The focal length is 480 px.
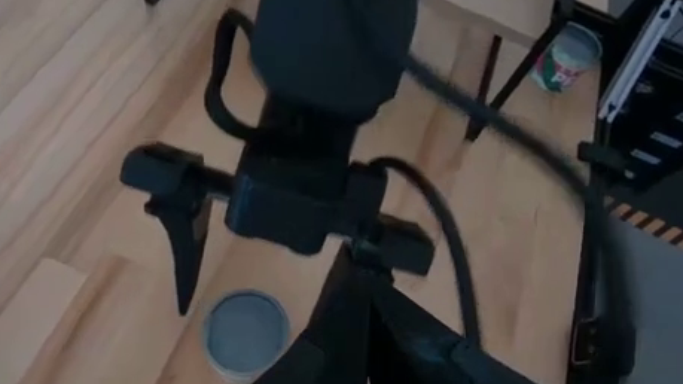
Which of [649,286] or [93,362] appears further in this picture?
[649,286]

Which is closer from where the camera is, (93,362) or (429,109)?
(93,362)

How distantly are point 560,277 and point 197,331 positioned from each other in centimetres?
36.6

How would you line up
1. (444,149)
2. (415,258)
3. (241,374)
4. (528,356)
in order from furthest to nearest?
(444,149) → (528,356) → (241,374) → (415,258)

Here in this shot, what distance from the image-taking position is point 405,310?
0.09 meters

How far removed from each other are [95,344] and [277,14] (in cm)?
31.8

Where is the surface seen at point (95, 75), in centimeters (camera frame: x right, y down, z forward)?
(-25.3, -12.0, 49.2)

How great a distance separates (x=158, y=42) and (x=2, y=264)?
279 mm

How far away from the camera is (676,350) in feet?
4.77

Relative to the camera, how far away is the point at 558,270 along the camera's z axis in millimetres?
507

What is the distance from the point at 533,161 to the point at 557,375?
24.2 centimetres

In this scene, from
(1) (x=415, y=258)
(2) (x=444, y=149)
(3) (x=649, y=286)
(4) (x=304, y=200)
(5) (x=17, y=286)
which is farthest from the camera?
(3) (x=649, y=286)

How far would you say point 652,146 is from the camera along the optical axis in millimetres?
757

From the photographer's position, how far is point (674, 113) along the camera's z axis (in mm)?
704

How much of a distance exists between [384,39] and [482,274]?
0.35 m

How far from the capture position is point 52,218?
0.41m

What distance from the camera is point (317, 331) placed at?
0.246ft

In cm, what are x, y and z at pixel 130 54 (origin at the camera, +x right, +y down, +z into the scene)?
(-22.6, -14.7, 51.4)

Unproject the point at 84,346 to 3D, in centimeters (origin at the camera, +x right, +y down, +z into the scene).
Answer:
(-20.5, 12.2, 36.8)

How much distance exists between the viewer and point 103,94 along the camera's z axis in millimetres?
482

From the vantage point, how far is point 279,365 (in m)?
0.06

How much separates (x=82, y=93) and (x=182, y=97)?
0.316 ft

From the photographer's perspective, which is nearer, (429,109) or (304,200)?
(304,200)
